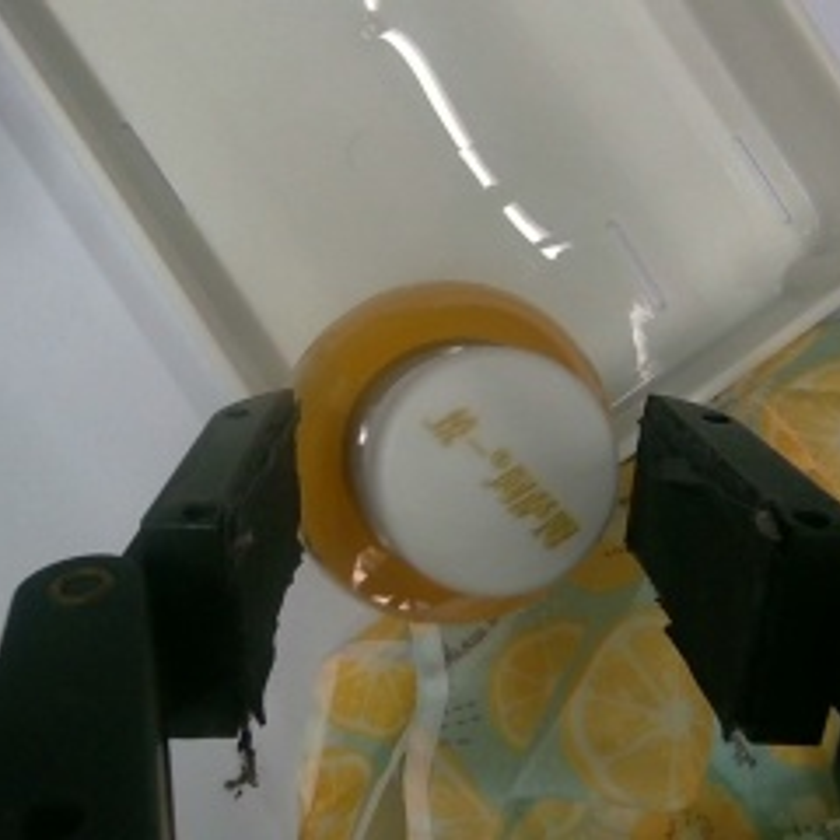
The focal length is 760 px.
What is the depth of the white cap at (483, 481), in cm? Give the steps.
Real span ≈ 3.3 cm
Endpoints: (483, 348), (483, 593)
Apparent span = 593 - 348 = 245 px
Distance = focal length * real span / apparent span = 760 * 3.3 / 245 = 10.2 cm
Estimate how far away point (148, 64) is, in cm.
24.8
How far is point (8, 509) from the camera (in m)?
0.25
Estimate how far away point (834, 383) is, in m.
0.21
